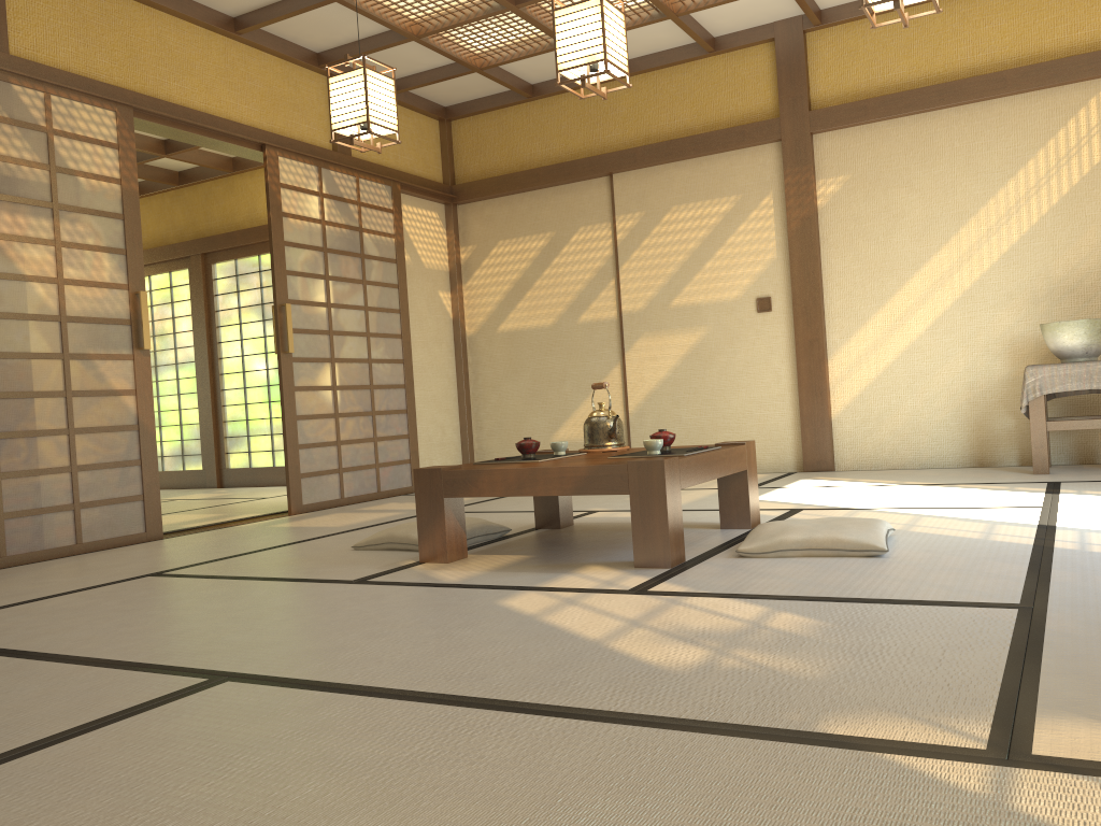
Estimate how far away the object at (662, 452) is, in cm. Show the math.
Edge pixels: (610, 456), (717, 449)
True size: about 40.6 cm
Size in pixels = sqrt((717 - 610)^2 + (456 - 449)^2) = 107 px
Focal length: about 950 px
Depth = focal length * true size / size in pixels = 950 * 40.6 / 107 = 360.5 cm
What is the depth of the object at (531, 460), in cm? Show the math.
Edge pixels: (473, 463), (586, 453)
True size: about 45.8 cm
Size in pixels = sqrt((586 - 473)^2 + (463 - 453)^2) = 113 px
Depth = focal length * true size / size in pixels = 950 * 45.8 / 113 = 385.0 cm
